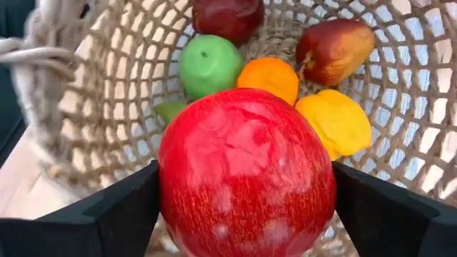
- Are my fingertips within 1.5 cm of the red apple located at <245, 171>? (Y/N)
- N
